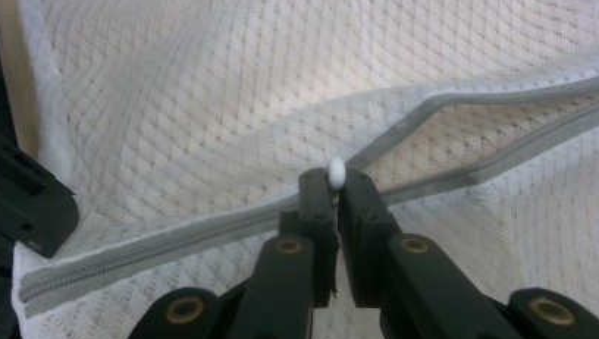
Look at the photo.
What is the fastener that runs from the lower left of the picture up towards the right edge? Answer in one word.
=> Zipper
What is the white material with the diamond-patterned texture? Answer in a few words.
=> Mesh fabric
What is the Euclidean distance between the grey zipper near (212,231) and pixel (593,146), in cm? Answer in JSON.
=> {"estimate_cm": 14.6}
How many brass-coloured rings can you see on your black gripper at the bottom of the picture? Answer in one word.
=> Four
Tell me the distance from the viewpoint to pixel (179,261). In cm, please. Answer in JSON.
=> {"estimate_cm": 9.8}
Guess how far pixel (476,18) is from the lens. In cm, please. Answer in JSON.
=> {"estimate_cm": 14.1}
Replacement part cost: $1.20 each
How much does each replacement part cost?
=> Each replacement part costs $1.20.
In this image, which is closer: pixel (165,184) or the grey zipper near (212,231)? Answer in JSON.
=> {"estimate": "grey zipper near (212,231)"}
